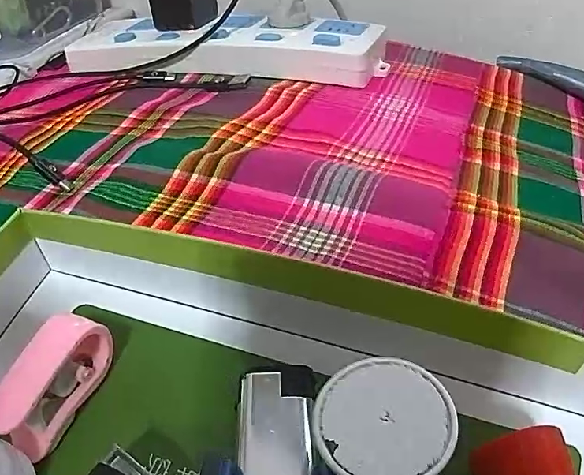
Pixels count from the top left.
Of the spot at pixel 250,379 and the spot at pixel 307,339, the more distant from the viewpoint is the spot at pixel 307,339.
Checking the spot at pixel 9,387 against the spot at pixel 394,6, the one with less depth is the spot at pixel 9,387.
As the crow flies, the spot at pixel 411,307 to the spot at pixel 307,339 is 0.04 m.
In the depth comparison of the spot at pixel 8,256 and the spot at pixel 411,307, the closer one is the spot at pixel 411,307.
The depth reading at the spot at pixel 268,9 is 0.53 m.
